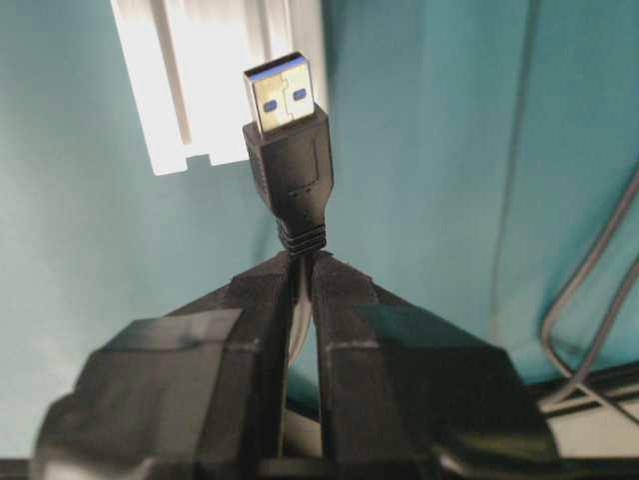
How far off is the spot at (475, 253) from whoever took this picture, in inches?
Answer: 11.6 in.
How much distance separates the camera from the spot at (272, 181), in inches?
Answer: 5.0 in.
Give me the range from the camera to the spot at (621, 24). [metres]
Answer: 0.241 m.
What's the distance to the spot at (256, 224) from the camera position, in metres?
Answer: 0.254 m.
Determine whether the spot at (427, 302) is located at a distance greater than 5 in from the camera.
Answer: Yes.
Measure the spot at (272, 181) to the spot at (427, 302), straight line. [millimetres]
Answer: 192 mm.
